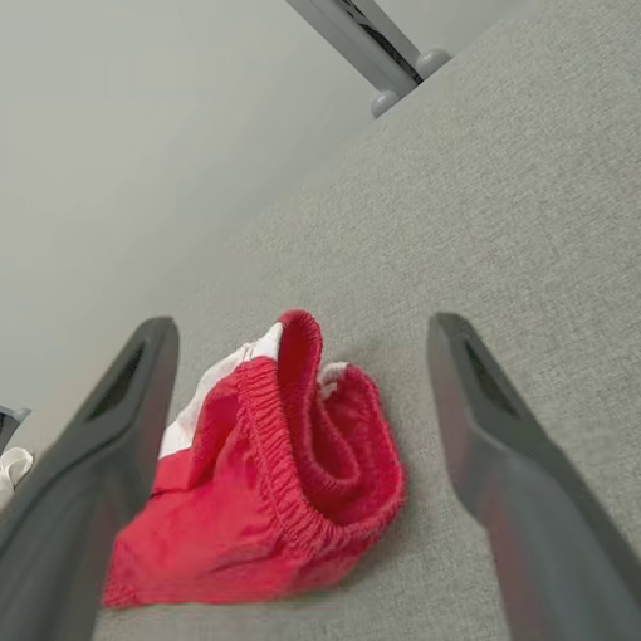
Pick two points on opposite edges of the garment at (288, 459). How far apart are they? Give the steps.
True size ≈ 13.4 cm
Edge pixels: (179, 602), (359, 368)
Size in the image = √((359 - 179)² + (602 - 368)²) = 295 px
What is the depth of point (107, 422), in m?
0.079
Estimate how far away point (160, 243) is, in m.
0.883
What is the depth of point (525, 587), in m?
0.068
